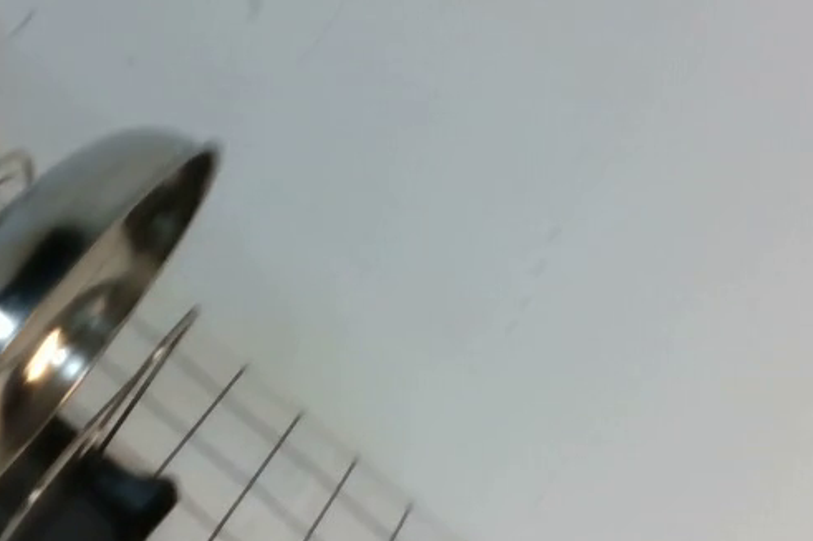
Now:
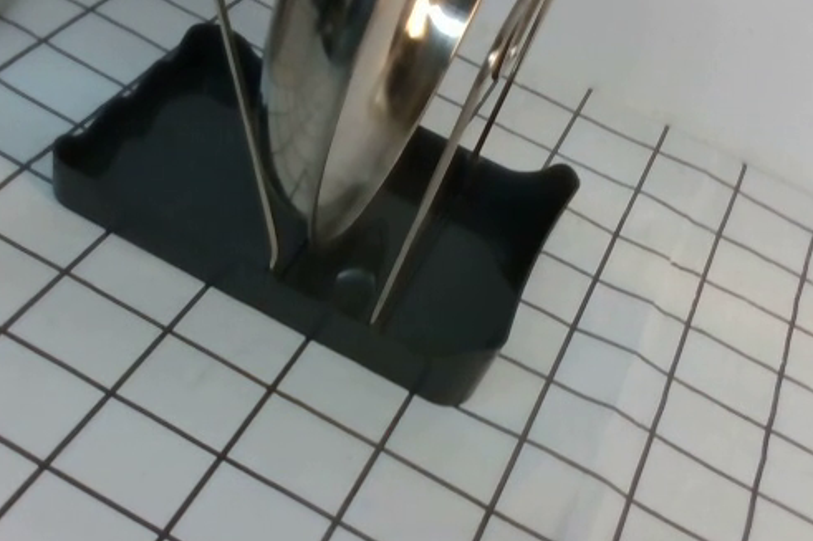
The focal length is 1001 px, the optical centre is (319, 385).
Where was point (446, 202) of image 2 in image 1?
[61, 491]
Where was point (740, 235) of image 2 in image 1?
[328, 536]
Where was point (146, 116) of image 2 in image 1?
out of view
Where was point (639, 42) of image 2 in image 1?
[281, 350]
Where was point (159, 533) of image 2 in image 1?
out of view
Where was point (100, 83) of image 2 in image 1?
out of view
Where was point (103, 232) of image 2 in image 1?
out of view
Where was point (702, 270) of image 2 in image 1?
out of view
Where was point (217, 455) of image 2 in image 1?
out of view
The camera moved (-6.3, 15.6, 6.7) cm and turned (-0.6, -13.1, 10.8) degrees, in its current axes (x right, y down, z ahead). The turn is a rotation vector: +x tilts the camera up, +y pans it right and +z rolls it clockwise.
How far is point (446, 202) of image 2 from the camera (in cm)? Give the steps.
In image 1: (61, 491)
Lens distortion: small
Corrected for the turn = (61, 491) rotated by (0.6, 13.1, -10.8) degrees = (317, 501)
Shift in y = 501 - 202 = 299 px
Pixels from centre = 501 - 385 = 116 px
Depth = (focal length * move down - pixels from centre * move ahead) / shift = (1001 * 15.6 - 116 * 6.7) / 299 = (15615.6 - 777.2) / 299 = 14838.4 / 299 = 49.6 cm
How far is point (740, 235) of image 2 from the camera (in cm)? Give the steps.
In image 1: (328, 536)
Lens distortion: small
Corrected for the turn = (328, 536) rotated by (0.6, 13.1, -10.8) degrees = (588, 503)
Shift in y = 503 - 235 = 268 px
Pixels from centre = 503 - 385 = 118 px
Depth = (focal length * move down - pixels from centre * move ahead) / shift = (1001 * 15.6 - 118 * 6.7) / 268 = (15615.6 - 790.6) / 268 = 14825 / 268 = 55.3 cm
